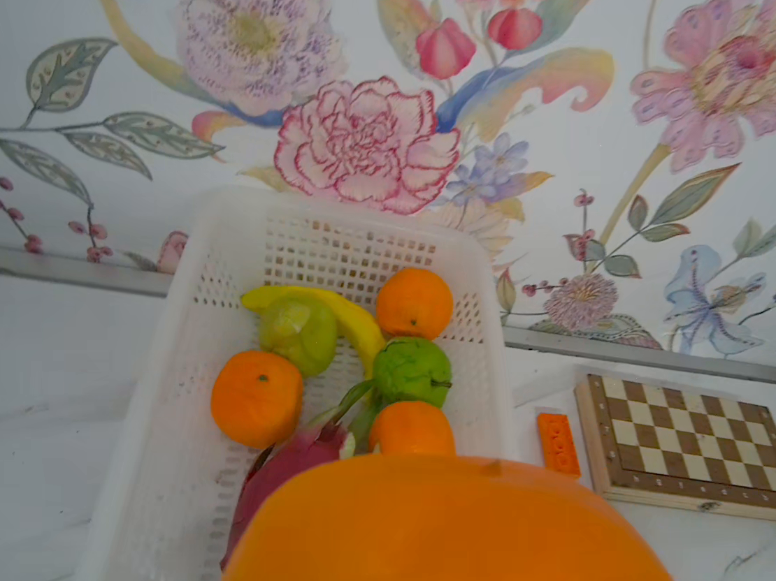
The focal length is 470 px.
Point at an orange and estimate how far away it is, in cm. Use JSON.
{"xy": [256, 388], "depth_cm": 38.0}
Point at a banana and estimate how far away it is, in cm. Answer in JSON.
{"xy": [359, 327], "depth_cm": 45.6}
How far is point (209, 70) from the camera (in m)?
0.357
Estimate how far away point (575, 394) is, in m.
0.534
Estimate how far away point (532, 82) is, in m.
0.376
